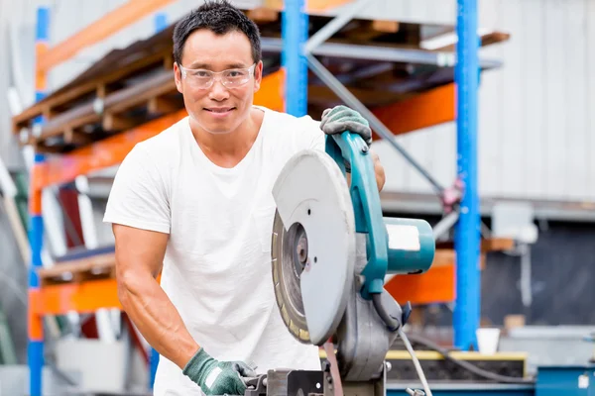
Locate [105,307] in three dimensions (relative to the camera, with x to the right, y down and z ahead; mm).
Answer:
(-1353, 773, 6402)

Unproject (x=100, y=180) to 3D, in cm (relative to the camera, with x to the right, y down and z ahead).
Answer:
(-202, -18, 931)

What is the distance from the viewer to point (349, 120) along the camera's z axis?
6.93ft

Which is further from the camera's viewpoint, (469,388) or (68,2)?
(68,2)

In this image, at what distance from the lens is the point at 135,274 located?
2506 millimetres

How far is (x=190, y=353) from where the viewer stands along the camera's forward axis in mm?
2342

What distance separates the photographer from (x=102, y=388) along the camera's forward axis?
316 inches

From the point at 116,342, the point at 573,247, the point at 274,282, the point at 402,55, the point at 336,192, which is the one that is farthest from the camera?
the point at 573,247

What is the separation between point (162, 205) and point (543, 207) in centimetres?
1028

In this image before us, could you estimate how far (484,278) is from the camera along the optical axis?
1195 centimetres

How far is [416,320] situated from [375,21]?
18.8ft

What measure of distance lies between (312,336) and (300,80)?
2813 mm

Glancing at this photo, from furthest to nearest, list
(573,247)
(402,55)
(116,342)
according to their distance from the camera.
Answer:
(573,247) → (116,342) → (402,55)

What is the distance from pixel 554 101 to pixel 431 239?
11.2 metres

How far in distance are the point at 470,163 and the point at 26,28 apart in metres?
6.04

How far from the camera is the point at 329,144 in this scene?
2193 mm

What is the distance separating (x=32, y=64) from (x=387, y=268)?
8284 millimetres

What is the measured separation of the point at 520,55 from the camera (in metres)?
12.5

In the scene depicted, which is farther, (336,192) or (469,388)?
(469,388)

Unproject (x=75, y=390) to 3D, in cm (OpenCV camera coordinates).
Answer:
(-199, 173, 816)

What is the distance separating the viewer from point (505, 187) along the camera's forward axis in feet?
40.2

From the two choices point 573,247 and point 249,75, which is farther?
point 573,247

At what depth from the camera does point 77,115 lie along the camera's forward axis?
21.3ft
